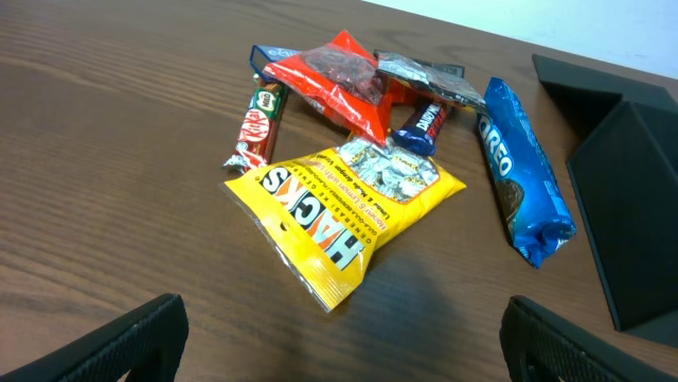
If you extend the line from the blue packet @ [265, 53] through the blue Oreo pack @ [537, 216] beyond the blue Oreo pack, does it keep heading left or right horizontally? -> right
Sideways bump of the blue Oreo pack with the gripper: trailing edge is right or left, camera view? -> left
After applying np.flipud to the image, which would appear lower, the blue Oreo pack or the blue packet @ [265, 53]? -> the blue packet
